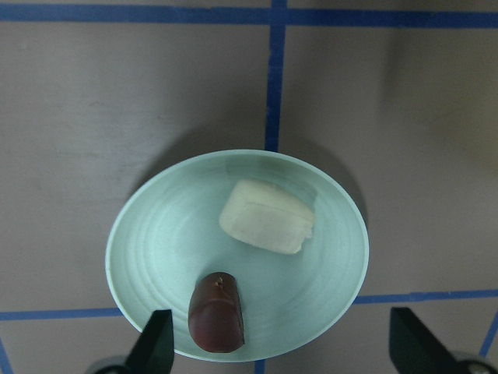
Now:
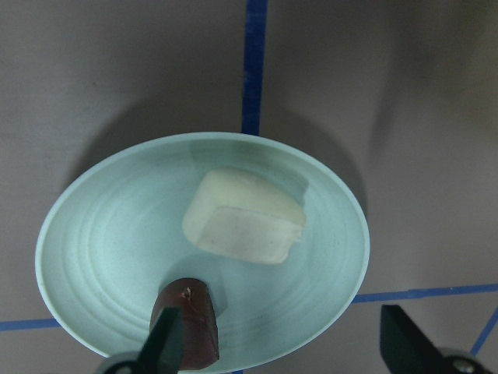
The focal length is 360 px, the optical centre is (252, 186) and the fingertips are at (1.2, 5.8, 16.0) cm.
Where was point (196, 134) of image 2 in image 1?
[231, 151]
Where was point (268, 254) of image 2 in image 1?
[285, 244]
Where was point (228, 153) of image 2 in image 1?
[254, 168]
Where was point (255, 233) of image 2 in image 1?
[275, 226]
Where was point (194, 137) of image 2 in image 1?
[230, 153]
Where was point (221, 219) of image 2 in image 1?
[249, 213]
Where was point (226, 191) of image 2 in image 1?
[253, 193]
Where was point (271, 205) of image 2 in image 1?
[287, 204]
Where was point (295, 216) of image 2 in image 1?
[306, 214]
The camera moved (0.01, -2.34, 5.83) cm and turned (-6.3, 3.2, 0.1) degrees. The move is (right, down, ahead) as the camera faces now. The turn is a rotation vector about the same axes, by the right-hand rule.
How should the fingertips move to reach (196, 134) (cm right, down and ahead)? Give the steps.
Match in image 1: (231, 151)
Lens distortion: small
Corrected for the turn = (231, 151) rotated by (6.3, -3.2, -0.1) degrees = (210, 110)
Disparity in y = 110 − 134 = -24 px
Pixels from centre = 110 − 186 = -76 px
Depth = (focal length × move down − pixels from centre × move ahead) ÷ disparity = (360 × (-2.34) − (-76) × 5.83) ÷ (-24) = (-842.4 − (-443.08)) ÷ (-24) = -399.32 ÷ (-24) = 16.6 cm
Right of the camera = (x − centre x) × depth ÷ focal length = (196 − 252) × 16.6 ÷ 360 = -2.6 cm
Down from the camera = (y − centre y) × depth ÷ focal length = (134 − 186) × 16.6 ÷ 360 = -2.4 cm
Offset = (right, down, depth) − fingertips = (-2.6, -2.4, 16.6) − (1.2, 5.8, 16.0) = (-3.8, -8.2, 0.6) cm
Between the fingers? no
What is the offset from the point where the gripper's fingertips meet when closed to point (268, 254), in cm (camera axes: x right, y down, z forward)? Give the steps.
Match in image 1: (285, 244)
Lens distortion: small
Corrected for the turn = (285, 244) rotated by (6.3, -3.2, -0.1) degrees = (265, 204)
Disparity in y = 204 − 254 = -50 px
Pixels from centre = 204 − 186 = 18 px
Depth = (focal length × move down − pixels from centre × move ahead) ÷ disparity = (360 × (-2.34) − 18 × 5.83) ÷ (-50) = (-842.4 − 104.94) ÷ (-50) = -947.34 ÷ (-50) = 18.9 cm
Right of the camera = (x − centre x) × depth ÷ focal length = (268 − 252) × 18.9 ÷ 360 = 0.8 cm
Down from the camera = (y − centre y) × depth ÷ focal length = (254 − 186) × 18.9 ÷ 360 = 3.6 cm
Offset = (right, down, depth) − fingertips = (0.8, 3.6, 18.9) − (1.2, 5.8, 16.0) = (-0.4, -2.2, 2.9) cm
Between the fingers? no
